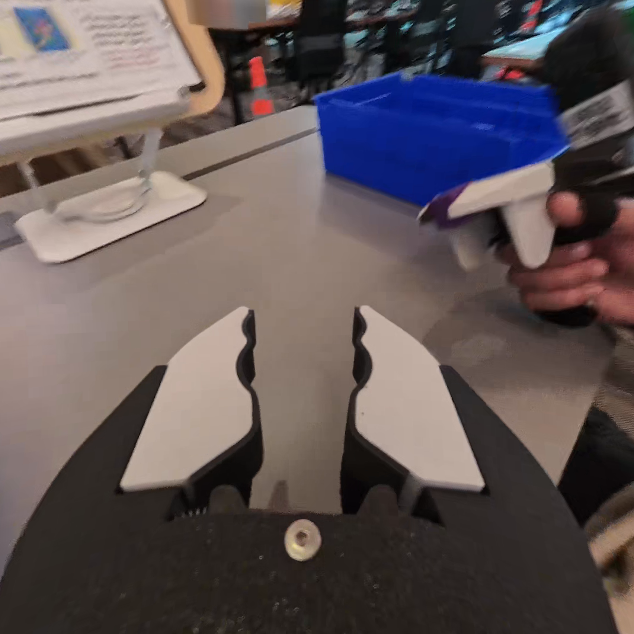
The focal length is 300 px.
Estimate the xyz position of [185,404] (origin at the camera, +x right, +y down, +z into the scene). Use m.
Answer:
(-0.035, 0.023, 0.076)

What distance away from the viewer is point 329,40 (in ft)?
8.350

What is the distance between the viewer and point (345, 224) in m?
0.397

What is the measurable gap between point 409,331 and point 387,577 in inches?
9.40

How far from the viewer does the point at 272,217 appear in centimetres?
41.5

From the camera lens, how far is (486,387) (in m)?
0.229

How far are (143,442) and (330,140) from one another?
49.5cm

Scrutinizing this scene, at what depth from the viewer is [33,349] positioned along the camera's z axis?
260mm

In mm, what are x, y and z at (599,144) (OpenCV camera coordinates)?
(160, -96, 180)

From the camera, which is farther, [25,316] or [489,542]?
[25,316]

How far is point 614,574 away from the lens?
23.7cm

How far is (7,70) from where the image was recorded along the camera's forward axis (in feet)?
0.857

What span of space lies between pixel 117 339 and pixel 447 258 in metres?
0.347

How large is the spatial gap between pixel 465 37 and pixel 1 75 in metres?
2.307

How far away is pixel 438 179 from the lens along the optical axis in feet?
1.245

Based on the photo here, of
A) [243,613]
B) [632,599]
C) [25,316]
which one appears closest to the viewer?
[243,613]

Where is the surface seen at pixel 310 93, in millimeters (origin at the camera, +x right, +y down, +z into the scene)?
(-68, -2278, 3204)

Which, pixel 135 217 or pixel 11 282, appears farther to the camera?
pixel 135 217

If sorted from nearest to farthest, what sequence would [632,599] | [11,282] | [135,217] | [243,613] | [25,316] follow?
[243,613] → [632,599] → [25,316] → [11,282] → [135,217]

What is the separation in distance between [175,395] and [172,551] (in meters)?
0.041

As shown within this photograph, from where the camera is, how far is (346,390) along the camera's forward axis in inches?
8.98

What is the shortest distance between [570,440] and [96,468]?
10.29 inches

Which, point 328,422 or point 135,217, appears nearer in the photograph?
point 328,422
